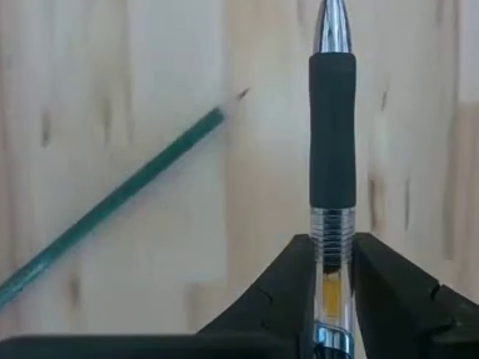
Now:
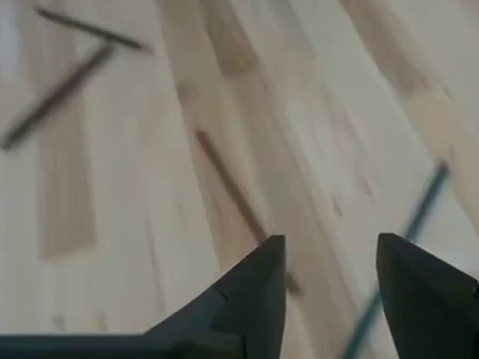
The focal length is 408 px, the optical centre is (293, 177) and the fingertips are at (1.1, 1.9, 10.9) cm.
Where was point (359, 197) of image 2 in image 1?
[89, 125]
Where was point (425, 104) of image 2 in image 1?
[262, 4]
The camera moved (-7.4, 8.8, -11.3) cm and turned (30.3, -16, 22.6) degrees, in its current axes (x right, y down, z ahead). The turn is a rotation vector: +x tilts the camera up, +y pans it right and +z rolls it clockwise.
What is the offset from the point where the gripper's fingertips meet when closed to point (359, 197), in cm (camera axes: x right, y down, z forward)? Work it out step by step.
In image 1: (89, 125)
Lens distortion: small
With the camera's turn undone = (89, 125) rotated by (-30.3, 16, -22.6) degrees = (241, 406)
Shift in y = 406 − 197 = 209 px
Pixels from centre = 406 − 177 = 229 px
Depth = (focal length × move down − pixels from centre × move ahead) / shift = (408 × 8.8 − 229 × (-11.3)) / 209 = (3590.4 − (-2587.7)) / 209 = 6178.1 / 209 = 29.6 cm
Right of the camera = (x − centre x) × depth / focal length = (359 − 293) × 29.6 / 408 = 4.8 cm
Down from the camera = (y − centre y) × depth / focal length = (197 − 177) × 29.6 / 408 = 1.5 cm
Offset = (right, down, depth) − fingertips = (4.8, 1.5, 29.6) − (1.1, 1.9, 10.9) = (3.7, -0.4, 18.7) cm
Between the fingers? no
